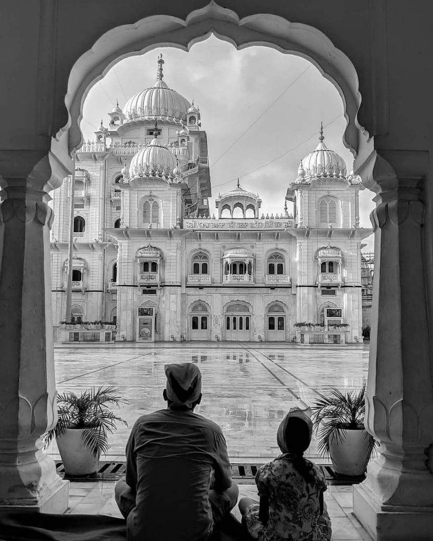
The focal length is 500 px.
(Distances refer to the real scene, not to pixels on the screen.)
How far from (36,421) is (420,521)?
7.32 feet

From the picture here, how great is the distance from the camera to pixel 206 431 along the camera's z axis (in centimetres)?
228

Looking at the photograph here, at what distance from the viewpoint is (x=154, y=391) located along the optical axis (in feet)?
27.8

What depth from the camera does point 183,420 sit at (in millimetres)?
2285

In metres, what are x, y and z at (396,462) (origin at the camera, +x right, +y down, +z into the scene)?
(1.03, 1.10, 2.87)

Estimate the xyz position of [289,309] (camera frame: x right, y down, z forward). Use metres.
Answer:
(4.36, 2.34, 29.67)

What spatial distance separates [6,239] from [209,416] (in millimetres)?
3977

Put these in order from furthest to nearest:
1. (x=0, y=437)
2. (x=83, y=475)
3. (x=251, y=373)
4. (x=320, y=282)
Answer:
(x=320, y=282) → (x=251, y=373) → (x=83, y=475) → (x=0, y=437)

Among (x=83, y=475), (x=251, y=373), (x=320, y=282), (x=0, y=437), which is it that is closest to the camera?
(x=0, y=437)

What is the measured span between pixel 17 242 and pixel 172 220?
87.5ft

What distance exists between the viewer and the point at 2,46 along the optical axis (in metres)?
3.12

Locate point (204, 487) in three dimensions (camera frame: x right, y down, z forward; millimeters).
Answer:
(-54, 960, 2209)

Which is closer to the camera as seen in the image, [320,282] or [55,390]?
[55,390]

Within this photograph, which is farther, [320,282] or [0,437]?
[320,282]

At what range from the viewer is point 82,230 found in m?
33.1

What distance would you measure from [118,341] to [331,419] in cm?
2523

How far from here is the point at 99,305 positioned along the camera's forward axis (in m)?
31.5

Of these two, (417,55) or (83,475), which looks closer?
(417,55)

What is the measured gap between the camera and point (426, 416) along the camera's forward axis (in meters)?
2.83

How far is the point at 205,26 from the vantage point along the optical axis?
11.1 feet

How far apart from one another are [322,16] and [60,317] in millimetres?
30405

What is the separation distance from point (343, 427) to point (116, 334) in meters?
26.0

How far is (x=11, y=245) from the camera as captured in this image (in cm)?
306
